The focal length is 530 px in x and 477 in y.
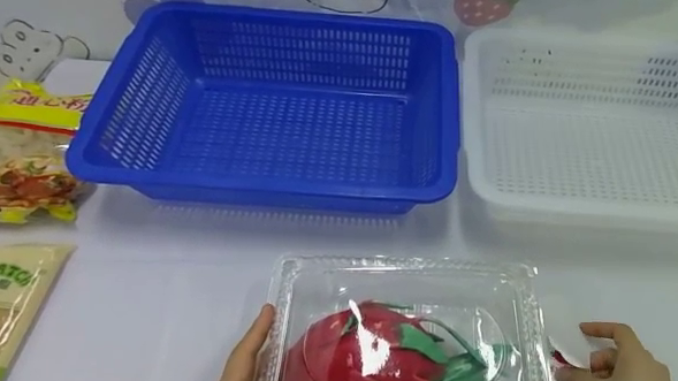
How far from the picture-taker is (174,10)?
0.61m

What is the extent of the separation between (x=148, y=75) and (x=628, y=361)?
0.56 m

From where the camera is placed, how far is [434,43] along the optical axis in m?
0.58

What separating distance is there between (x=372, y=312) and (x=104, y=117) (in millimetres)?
320

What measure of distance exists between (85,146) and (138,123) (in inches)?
3.24

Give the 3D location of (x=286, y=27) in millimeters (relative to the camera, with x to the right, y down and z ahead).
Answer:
(-59, -212, 623)

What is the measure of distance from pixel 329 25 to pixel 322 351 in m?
0.40

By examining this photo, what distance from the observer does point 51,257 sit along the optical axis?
1.776 feet

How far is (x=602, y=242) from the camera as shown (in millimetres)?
542

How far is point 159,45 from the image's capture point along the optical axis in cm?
61.3

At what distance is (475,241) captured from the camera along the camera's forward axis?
551mm

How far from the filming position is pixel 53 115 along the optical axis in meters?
0.57

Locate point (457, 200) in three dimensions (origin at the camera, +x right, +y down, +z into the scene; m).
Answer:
(0.131, 0.012, 0.580)

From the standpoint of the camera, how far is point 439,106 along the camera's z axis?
536 mm

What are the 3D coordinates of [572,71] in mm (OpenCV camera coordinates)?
(289, -163, 620)

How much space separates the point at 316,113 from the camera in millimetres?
655
